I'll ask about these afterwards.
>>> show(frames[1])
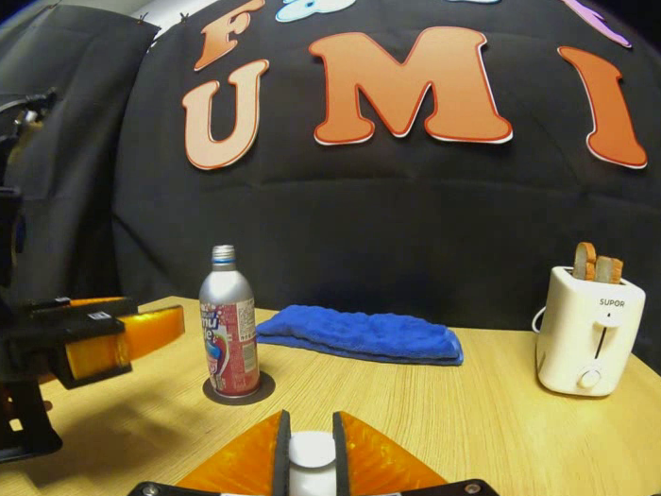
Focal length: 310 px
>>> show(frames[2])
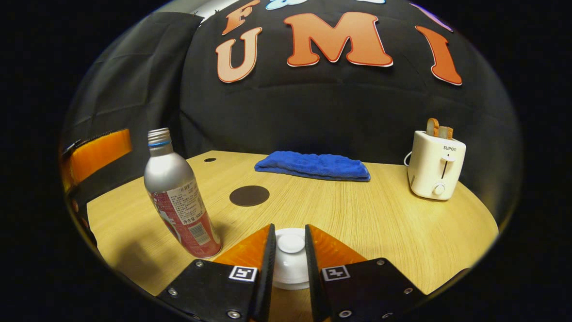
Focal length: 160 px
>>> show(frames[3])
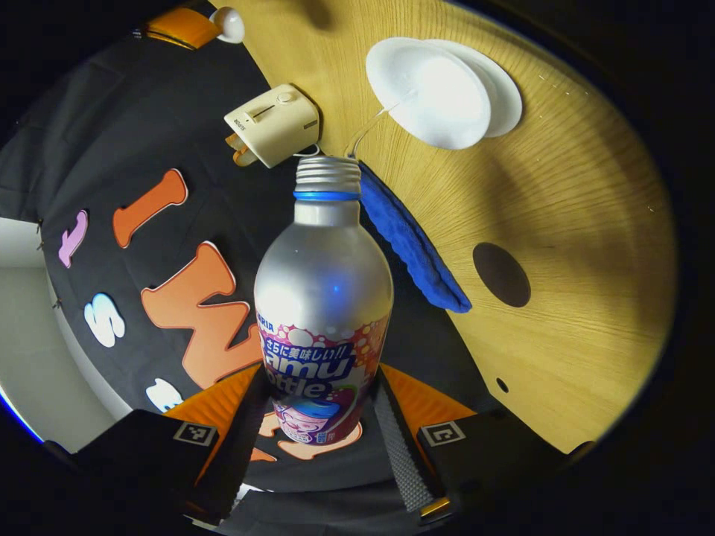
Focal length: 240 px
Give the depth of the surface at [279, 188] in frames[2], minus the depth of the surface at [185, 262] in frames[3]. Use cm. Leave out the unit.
-10.8
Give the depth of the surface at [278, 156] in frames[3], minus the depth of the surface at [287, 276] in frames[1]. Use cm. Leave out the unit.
-18.1
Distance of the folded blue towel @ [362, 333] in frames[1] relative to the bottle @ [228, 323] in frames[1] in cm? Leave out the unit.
25.9
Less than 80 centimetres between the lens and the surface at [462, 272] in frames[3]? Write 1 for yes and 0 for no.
1
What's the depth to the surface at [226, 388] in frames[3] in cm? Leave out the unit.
9.3
